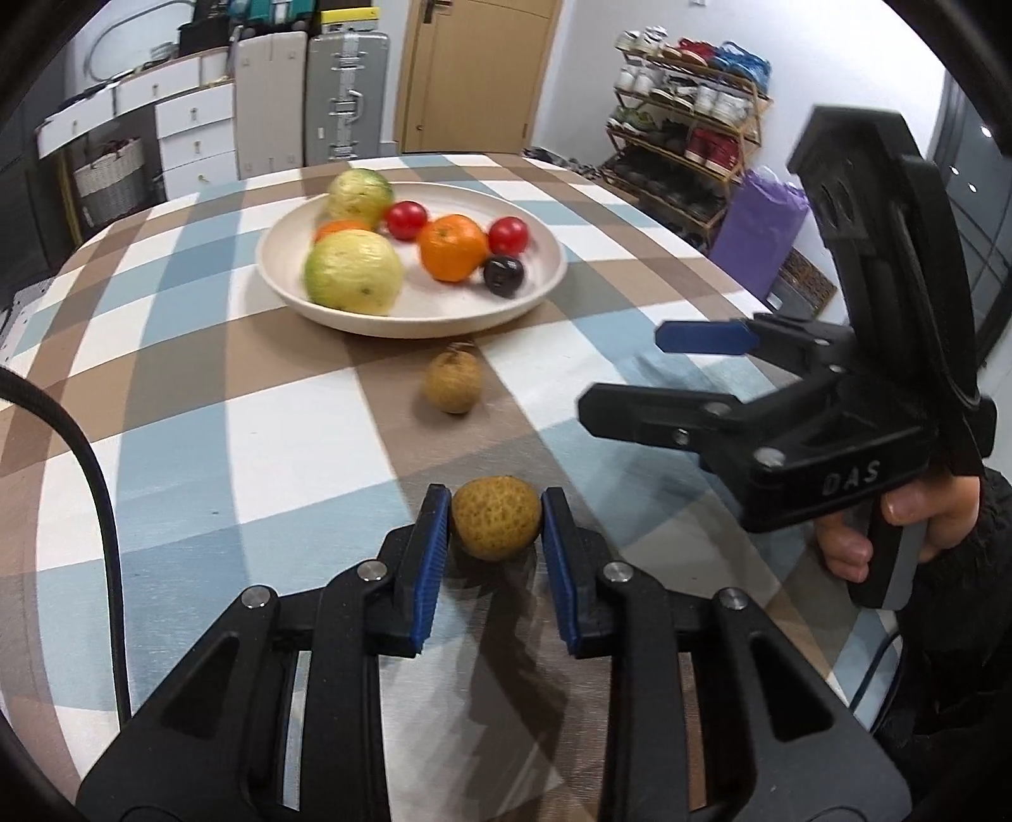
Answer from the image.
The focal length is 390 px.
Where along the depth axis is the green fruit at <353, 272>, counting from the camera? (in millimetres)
159 mm.
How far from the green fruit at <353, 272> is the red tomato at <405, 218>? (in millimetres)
108 mm.
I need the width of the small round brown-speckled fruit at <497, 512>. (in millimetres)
26 mm.
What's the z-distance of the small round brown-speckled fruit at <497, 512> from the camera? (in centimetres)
10.7 cm.
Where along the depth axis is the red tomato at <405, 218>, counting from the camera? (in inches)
9.6 in.
